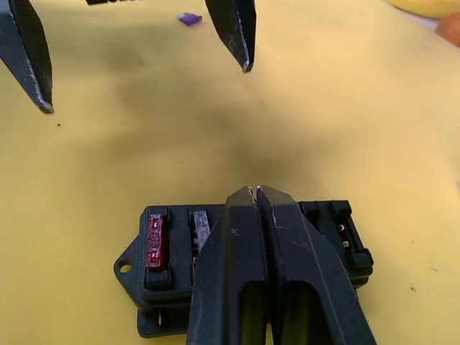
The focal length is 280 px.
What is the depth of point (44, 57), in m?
0.104
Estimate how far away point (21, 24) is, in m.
0.094
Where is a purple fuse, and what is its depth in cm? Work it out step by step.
Position in the image: (190, 18)
Edge pixels: (178, 19), (202, 19)
Span in pixels = 202 − 178 = 24 px
Physical span ≈ 2.2 cm
Depth = focal length × physical span ÷ span in pixels = 280 × 2.2 ÷ 24 = 25.7 cm
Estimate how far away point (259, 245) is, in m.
0.065
